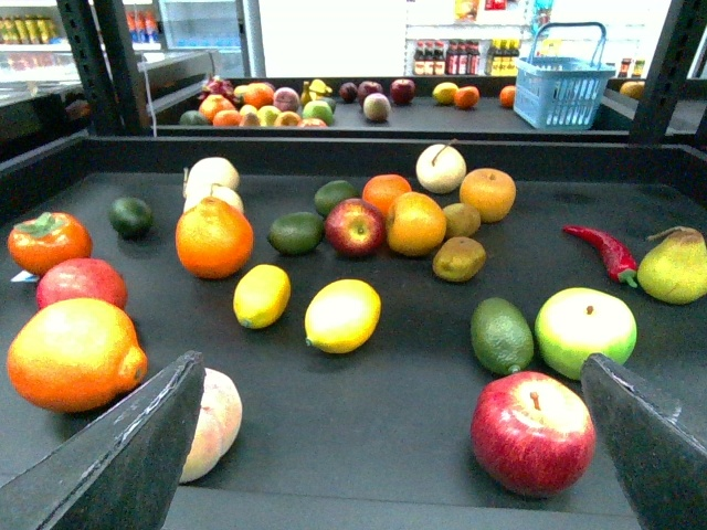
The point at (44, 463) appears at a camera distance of 0.065 m.
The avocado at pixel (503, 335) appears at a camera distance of 0.410 m.
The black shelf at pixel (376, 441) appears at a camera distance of 0.367 m.
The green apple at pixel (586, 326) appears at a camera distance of 0.393 m.
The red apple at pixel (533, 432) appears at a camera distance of 0.283 m.
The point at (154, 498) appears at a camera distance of 0.079 m.
